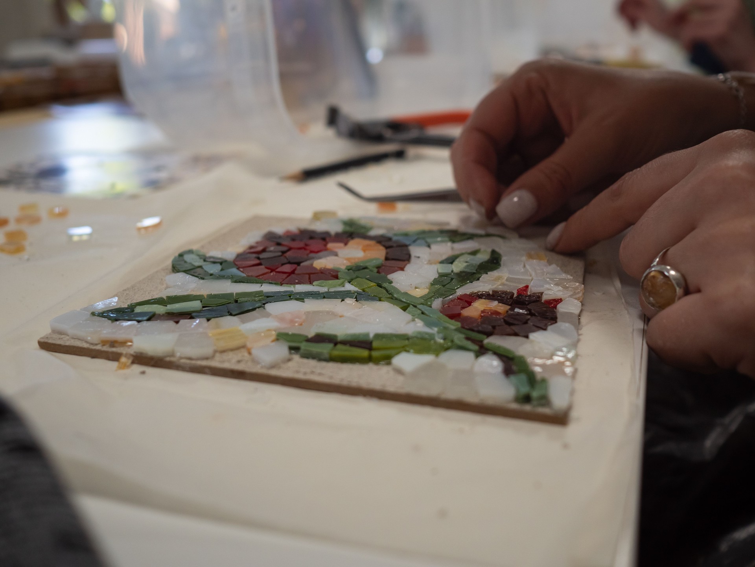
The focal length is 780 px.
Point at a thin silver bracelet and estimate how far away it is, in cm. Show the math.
Location: (737, 94)
Opposite edges: (725, 73), (746, 123)
Apparent size = √((746 − 725)² + (123 − 73)²) = 54 px
Physical size ≈ 2.9 cm
Depth = focal length × physical size / apparent size = 780 × 2.9 / 54 = 41.9 cm
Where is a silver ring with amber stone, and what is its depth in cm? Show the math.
Location: (662, 285)
Opposite edges: (662, 252), (662, 310)
Apparent size = 310 − 252 = 58 px
Physical size ≈ 2.3 cm
Depth = focal length × physical size / apparent size = 780 × 2.3 / 58 = 30.9 cm
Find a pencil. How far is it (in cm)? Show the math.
Location: (343, 165)
Opposite edges: (282, 178), (405, 151)
Apparent size = √((405 − 282)² + (178 − 151)²) = 126 px
Physical size ≈ 9.1 cm
Depth = focal length × physical size / apparent size = 780 × 9.1 / 126 = 56.3 cm
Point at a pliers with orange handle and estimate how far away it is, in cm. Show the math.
Location: (397, 127)
Opposite edges: (326, 123), (463, 123)
Apparent size = 463 − 326 = 137 px
Physical size ≈ 11.4 cm
Depth = focal length × physical size / apparent size = 780 × 11.4 / 137 = 64.9 cm
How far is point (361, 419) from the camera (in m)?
0.27
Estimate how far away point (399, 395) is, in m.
0.28
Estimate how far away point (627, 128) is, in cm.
39.6
